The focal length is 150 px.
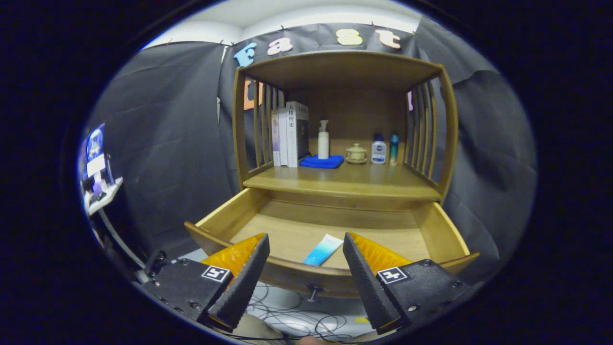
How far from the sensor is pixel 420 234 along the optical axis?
29.8 cm

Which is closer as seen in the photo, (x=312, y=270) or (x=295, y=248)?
(x=312, y=270)

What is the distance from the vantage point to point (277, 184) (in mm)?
396

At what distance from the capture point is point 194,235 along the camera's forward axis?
20.9 centimetres

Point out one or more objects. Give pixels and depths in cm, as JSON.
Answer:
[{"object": "flat blue-and-white squeeze tube", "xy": [323, 249], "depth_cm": 29.9}]

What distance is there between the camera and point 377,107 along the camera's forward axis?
1.814ft

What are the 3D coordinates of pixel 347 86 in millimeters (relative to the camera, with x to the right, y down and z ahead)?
(154, -418, 525)

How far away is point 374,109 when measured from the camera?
1.838 ft

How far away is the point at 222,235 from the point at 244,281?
11.58 inches

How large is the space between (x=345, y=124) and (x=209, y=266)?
67.0cm

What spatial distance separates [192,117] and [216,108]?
0.25 metres

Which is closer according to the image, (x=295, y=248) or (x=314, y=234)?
(x=295, y=248)

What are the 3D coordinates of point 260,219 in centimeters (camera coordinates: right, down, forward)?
(-14.8, 15.0, 41.7)

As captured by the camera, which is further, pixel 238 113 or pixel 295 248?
pixel 238 113

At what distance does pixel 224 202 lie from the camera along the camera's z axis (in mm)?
1203

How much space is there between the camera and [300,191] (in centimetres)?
36.6

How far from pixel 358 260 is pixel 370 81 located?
2.003 ft

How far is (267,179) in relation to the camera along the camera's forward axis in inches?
16.95
